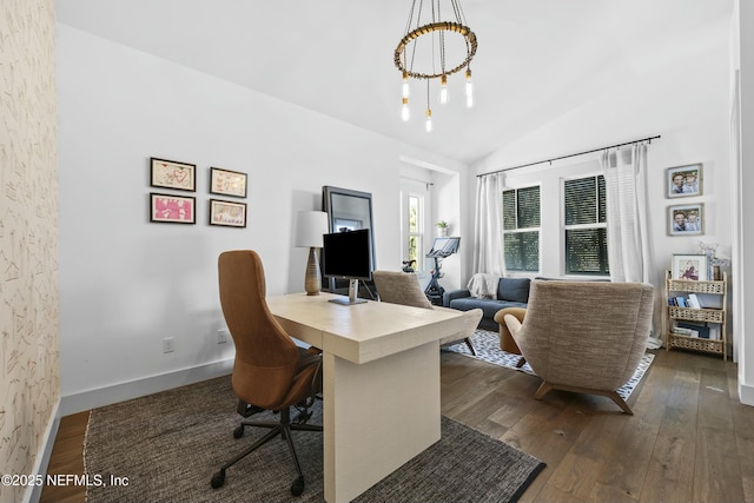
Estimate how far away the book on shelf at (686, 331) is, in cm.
356.6
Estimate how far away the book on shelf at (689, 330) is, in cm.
351.0
